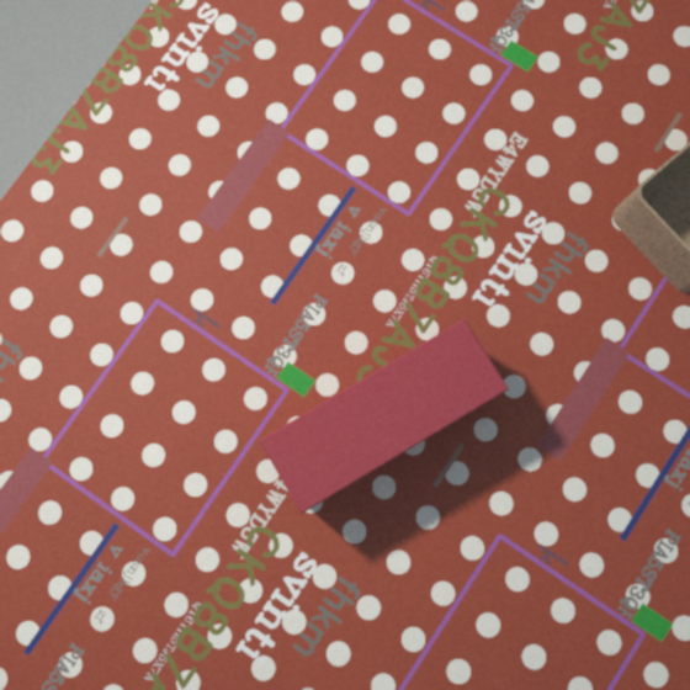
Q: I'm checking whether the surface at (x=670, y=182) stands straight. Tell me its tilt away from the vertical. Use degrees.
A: approx. 90°
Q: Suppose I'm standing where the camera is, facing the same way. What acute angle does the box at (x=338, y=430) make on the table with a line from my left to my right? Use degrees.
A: approx. 31°
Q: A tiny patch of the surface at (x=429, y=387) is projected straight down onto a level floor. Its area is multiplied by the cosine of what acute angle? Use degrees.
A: approx. 0°
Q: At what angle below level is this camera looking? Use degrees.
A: approx. 82°
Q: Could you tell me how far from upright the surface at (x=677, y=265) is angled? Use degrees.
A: approx. 0°
